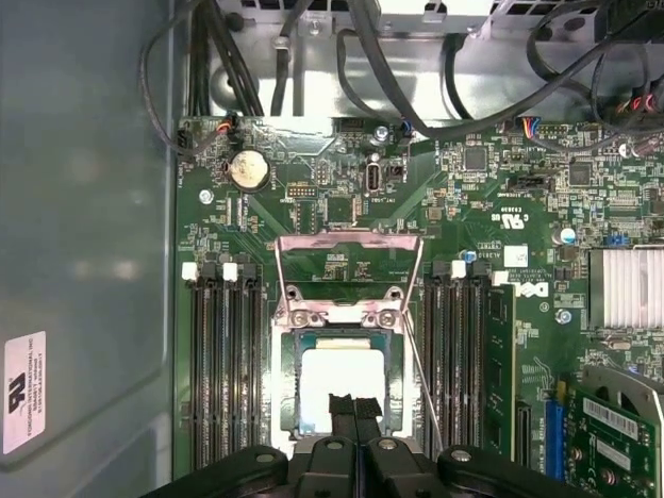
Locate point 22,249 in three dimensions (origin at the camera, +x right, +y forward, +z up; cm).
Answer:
(-8.5, 11.4, 0.0)

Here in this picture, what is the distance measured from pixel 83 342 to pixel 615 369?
0.724 feet

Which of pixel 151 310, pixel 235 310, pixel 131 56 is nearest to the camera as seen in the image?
pixel 131 56

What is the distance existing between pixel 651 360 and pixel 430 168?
0.16 m

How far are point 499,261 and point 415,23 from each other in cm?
13.2

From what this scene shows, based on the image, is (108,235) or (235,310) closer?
(108,235)

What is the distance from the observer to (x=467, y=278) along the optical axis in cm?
22.1

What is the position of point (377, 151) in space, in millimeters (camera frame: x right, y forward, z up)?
(25, 231, 53)

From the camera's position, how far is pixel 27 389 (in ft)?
0.39

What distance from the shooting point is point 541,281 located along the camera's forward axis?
231 mm

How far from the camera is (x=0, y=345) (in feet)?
0.35

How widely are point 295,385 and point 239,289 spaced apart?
0.06 meters

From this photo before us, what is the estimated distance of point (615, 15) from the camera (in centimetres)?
17.8

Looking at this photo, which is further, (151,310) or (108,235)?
(151,310)

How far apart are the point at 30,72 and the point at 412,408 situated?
21.6 centimetres

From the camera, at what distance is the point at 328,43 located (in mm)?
246

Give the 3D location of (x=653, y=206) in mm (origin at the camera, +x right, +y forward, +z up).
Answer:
(178, 231, 23)

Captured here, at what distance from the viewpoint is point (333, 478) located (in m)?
0.10

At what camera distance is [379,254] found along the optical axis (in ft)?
0.75

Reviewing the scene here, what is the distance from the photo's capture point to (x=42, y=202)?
0.12 meters

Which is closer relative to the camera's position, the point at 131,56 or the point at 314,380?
the point at 131,56

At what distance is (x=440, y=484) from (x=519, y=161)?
19.1 centimetres

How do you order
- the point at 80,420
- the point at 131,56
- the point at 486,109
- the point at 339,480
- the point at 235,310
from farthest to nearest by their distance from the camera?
the point at 486,109
the point at 235,310
the point at 131,56
the point at 80,420
the point at 339,480
